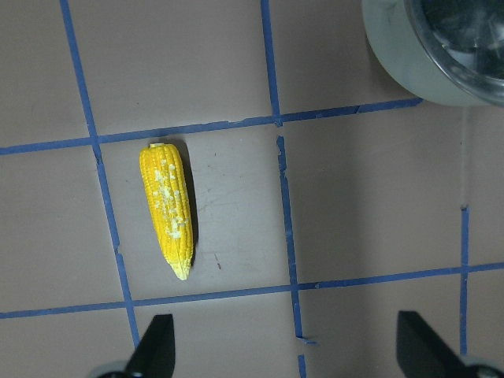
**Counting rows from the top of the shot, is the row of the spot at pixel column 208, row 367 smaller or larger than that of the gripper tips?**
Larger

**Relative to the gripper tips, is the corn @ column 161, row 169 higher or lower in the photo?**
Higher

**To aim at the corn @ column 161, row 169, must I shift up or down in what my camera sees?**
Up

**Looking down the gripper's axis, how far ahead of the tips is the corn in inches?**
Approximately 11.0 in

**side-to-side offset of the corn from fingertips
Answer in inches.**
Left 4.9 in

